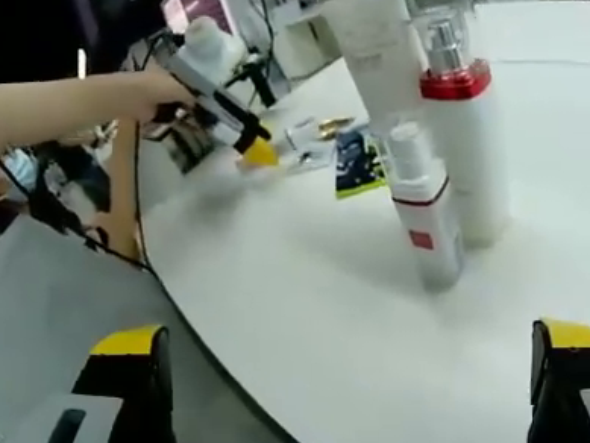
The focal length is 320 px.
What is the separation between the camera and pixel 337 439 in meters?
0.166

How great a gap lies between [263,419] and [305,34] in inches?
149.66

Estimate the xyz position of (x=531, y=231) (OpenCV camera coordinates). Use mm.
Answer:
(176, 12, 194)

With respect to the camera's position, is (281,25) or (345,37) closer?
(345,37)

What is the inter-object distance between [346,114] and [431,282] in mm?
366

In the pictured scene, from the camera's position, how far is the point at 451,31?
13.0cm

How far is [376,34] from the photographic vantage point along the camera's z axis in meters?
0.169

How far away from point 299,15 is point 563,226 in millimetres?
3938

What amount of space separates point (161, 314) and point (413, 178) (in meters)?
0.326

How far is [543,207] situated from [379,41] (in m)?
0.183

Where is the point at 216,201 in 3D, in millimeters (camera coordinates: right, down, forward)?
(-122, -30, 486)

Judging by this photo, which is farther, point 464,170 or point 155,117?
point 155,117

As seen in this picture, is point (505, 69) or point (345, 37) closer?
point (345, 37)

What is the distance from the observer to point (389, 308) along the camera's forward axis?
21.9cm

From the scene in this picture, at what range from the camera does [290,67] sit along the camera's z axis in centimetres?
342.0

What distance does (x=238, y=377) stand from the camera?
0.235m

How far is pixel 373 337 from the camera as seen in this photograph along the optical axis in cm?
20.8

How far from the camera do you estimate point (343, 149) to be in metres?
0.411

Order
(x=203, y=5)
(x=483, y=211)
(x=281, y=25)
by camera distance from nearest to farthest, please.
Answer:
(x=483, y=211)
(x=203, y=5)
(x=281, y=25)

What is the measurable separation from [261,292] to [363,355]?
4.82 inches

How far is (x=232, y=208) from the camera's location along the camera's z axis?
1.446ft

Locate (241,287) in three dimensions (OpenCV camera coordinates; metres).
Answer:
(-0.054, 0.065, 0.313)

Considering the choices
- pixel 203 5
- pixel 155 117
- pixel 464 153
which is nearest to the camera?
pixel 464 153
